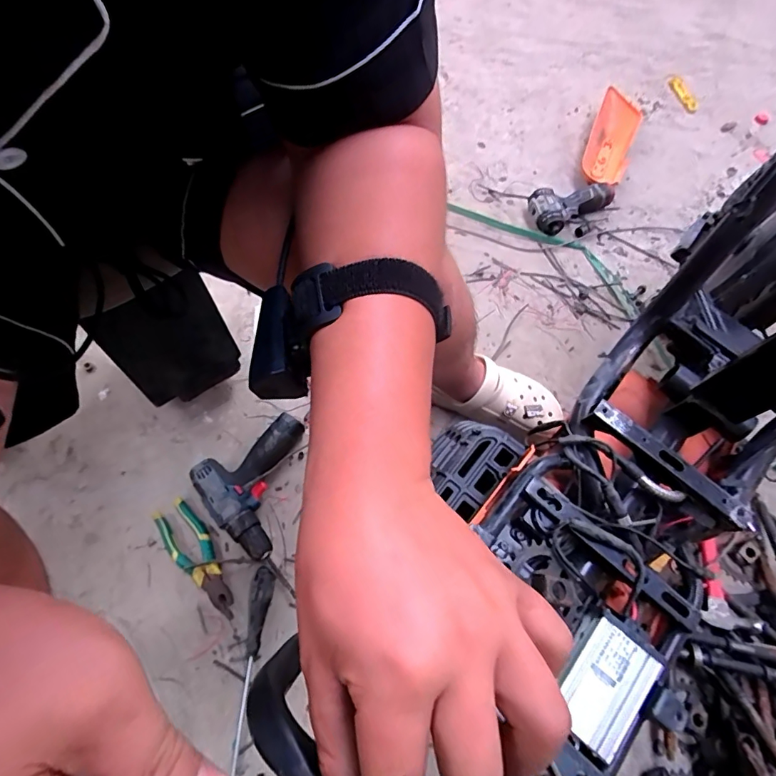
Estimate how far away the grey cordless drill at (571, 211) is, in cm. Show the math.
Opposite edges: (527, 204), (614, 197)
Physical size ≈ 19.0 cm
Size in pixels = √((614 - 527)² + (204 - 197)²) = 87 px
Focal length ≈ 460 px
Depth = focal length · physical size / size in pixels = 460 · 19.0 / 87 = 100.5 cm
